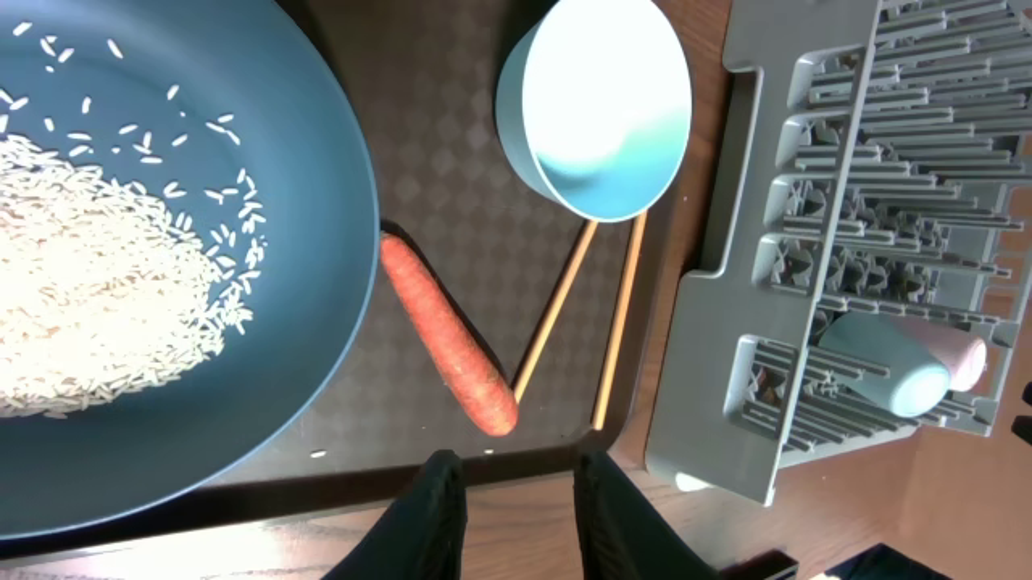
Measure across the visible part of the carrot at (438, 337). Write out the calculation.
True size ≈ 2.2 cm
Opposite edges: (425, 346), (461, 322)
Size in the image = √((461 − 425)² + (346 − 322)²) = 43 px
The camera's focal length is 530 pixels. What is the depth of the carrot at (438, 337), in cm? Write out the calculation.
Depth = focal length × true size / size in the image = 530 × 2.2 / 43 = 27.1 cm
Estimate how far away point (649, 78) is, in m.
0.302
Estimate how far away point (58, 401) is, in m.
0.197
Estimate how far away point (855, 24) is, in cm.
31.4
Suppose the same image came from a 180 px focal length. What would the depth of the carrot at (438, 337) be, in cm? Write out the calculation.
Depth = focal length × true size / size in the image = 180 × 2.2 / 43 = 9.2 cm
